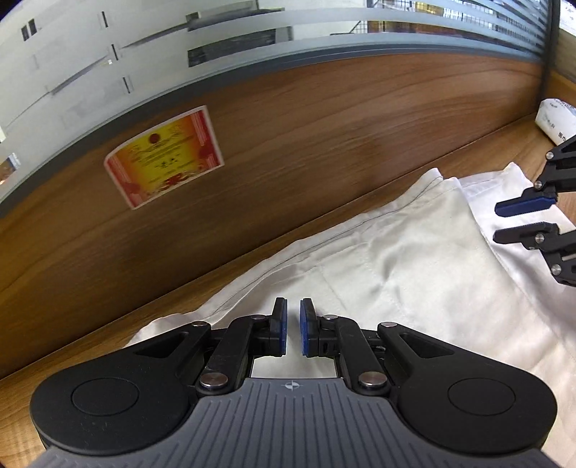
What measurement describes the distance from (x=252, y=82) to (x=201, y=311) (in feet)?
0.565

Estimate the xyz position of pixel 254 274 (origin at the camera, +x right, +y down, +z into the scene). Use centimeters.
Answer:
(-2.8, 2.0, 22.1)

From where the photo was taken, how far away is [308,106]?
196 millimetres

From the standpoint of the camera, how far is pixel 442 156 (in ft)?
1.047

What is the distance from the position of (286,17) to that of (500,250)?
0.894ft

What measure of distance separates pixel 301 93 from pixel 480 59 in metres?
0.341

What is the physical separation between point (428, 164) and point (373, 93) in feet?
0.457

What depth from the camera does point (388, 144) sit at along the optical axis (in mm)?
274

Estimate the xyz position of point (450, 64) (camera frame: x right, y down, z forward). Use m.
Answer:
(0.204, -0.234, 0.239)

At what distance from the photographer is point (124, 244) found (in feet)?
0.596

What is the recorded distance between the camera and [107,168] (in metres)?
0.141

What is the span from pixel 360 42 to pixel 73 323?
0.358m

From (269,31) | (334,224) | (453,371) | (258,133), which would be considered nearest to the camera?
(453,371)

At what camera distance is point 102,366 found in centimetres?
6.1

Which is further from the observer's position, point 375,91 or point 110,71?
point 375,91

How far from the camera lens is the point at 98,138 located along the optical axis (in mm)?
126

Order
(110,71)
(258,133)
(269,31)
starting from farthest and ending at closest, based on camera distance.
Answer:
(258,133), (269,31), (110,71)

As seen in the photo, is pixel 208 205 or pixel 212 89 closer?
pixel 212 89

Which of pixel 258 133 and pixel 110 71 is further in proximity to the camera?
pixel 258 133

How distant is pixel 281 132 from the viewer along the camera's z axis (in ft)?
0.652

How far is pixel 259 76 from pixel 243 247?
0.151 meters

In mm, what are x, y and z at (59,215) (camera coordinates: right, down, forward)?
(-156, -23, 135)

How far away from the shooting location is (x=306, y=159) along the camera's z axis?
229 mm
